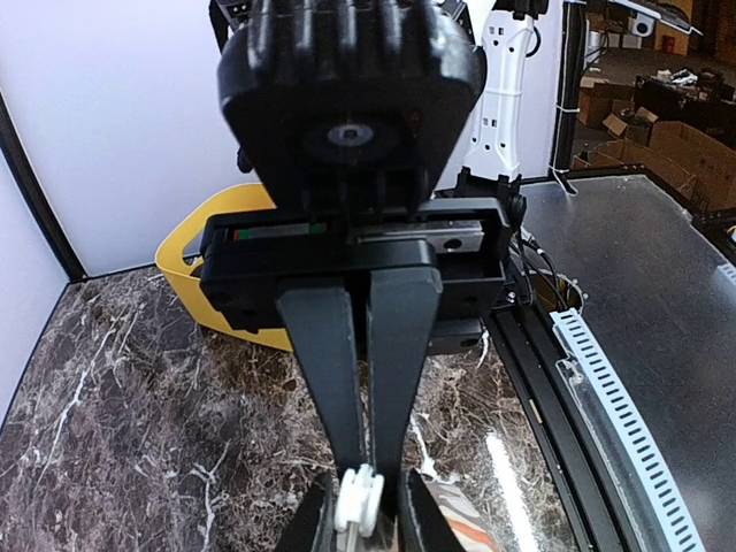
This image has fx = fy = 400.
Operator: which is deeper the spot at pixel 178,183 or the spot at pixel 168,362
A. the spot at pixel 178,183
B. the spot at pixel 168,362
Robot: A
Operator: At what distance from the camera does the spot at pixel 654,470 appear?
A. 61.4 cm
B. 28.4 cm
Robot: B
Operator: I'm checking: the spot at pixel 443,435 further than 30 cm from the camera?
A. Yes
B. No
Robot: A
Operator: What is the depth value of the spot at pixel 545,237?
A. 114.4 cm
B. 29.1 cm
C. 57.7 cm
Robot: C
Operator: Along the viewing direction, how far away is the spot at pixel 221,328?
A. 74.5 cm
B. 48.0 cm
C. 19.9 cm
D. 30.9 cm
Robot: B
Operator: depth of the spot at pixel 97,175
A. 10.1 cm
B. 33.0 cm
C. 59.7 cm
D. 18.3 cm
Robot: C
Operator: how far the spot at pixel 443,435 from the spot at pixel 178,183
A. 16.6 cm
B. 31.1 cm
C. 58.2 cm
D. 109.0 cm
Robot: C
